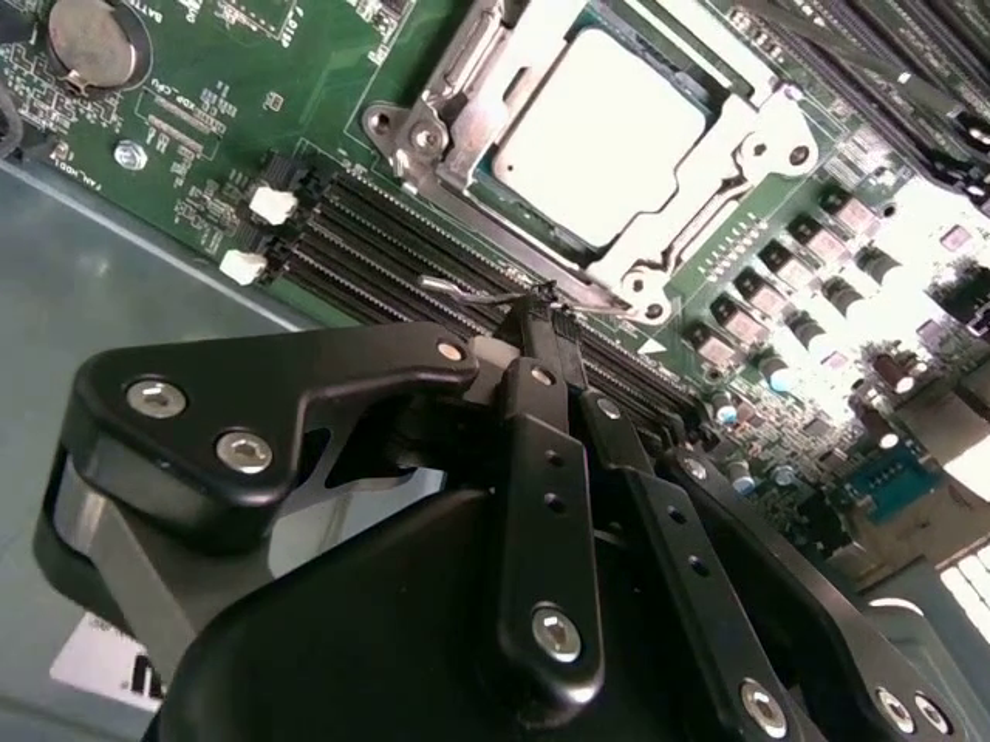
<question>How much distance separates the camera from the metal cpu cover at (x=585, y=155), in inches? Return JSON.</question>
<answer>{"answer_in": 6.0}</answer>
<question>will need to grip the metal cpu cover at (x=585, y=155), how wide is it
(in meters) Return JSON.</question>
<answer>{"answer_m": 0.042}</answer>
